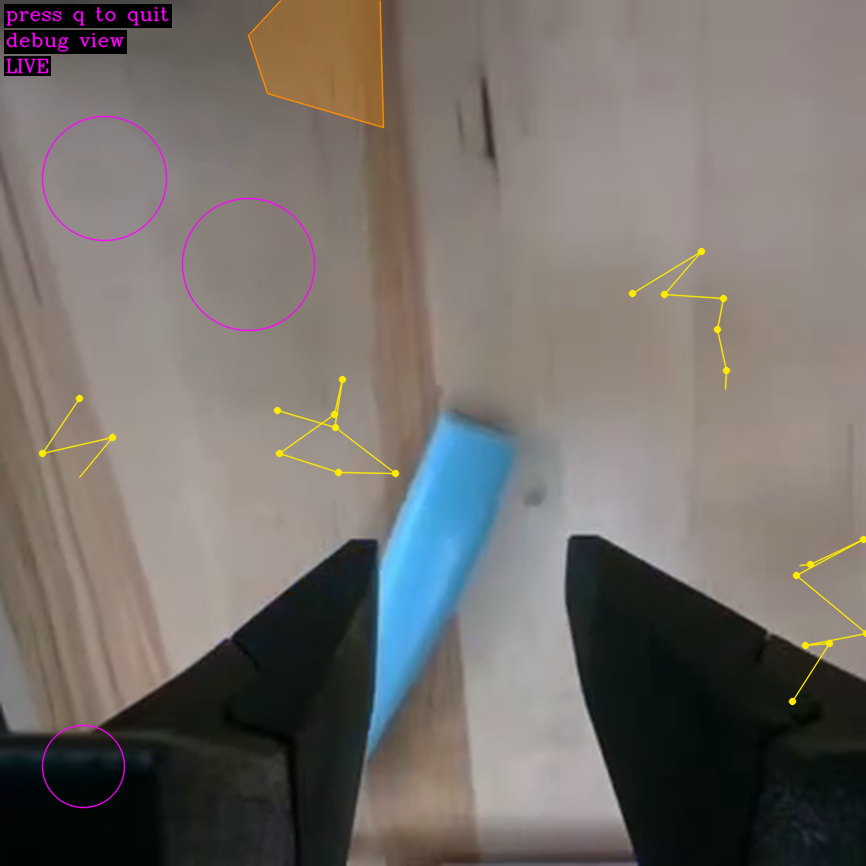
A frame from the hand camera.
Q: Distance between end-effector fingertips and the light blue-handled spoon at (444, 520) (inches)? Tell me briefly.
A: Estimated at 1 in.
